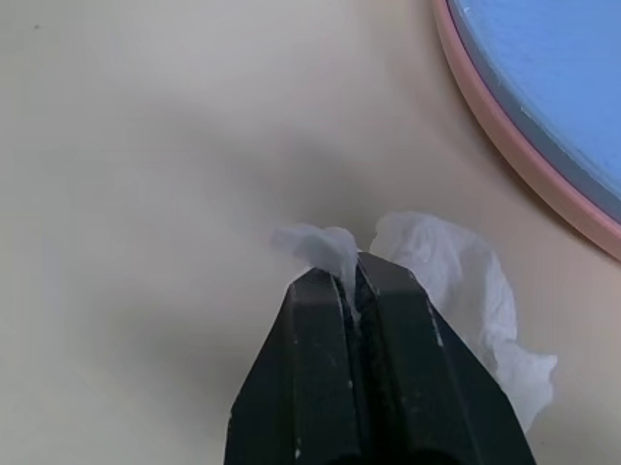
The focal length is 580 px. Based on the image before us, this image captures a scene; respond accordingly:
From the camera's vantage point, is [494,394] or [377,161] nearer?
[494,394]

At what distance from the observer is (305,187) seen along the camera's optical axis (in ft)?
0.50

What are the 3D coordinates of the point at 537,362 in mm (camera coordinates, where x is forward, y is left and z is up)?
(106, -42, -24)

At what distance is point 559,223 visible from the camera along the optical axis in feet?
0.51

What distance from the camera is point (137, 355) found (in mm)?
127

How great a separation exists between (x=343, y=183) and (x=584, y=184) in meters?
0.06

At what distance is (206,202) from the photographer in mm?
147

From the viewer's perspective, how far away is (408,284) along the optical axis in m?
0.08

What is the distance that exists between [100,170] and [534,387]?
0.368ft

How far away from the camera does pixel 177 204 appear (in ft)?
0.48

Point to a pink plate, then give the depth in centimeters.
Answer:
[510,142], 14.5 centimeters

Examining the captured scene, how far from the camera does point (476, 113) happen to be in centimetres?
15.8

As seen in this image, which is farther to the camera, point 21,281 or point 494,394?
point 21,281

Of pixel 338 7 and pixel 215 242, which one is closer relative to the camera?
pixel 215 242

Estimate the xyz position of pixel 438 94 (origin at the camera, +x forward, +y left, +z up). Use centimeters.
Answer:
(16.9, -3.7, 4.0)

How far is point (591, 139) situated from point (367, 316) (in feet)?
0.36

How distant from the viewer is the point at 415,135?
0.534 feet

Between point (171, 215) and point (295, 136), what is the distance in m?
0.04
